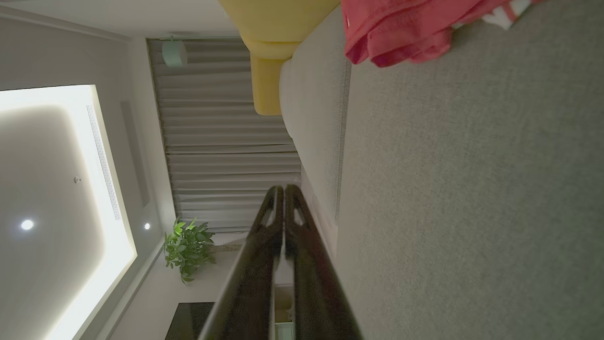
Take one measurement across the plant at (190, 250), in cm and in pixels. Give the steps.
Physical size ≈ 57.5 cm
Edge pixels: (164, 252), (209, 250)
Apparent size = sqrt((209 - 164)^2 + (252 - 250)^2) = 45 px
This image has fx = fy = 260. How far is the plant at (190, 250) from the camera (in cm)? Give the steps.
Depth = focal length * physical size / apparent size = 260 * 57.5 / 45 = 332.2 cm
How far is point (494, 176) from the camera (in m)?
0.130
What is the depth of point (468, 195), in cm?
14.6
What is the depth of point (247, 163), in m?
3.916
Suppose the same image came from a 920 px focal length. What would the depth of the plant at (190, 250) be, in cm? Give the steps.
Depth = focal length * physical size / apparent size = 920 * 57.5 / 45 = 1175.6 cm
